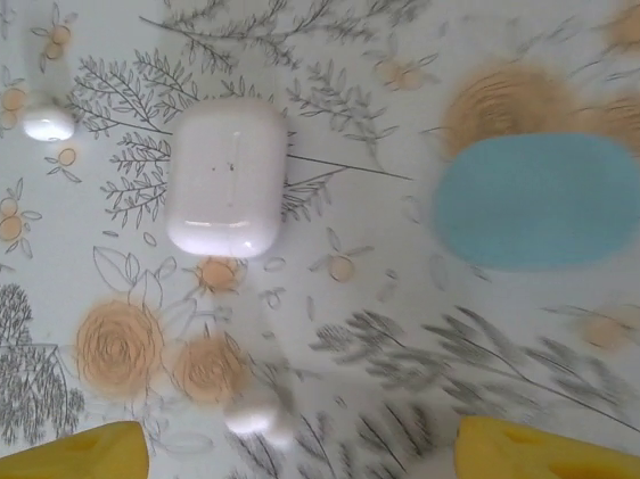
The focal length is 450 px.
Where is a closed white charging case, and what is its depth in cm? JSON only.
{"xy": [227, 176], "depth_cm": 15.7}
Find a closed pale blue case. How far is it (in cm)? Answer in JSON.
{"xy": [540, 199], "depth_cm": 13.1}
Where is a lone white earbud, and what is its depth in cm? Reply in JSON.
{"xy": [48, 122], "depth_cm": 18.7}
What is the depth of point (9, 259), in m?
0.199
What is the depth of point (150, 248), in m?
0.185
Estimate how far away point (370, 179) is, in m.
0.167
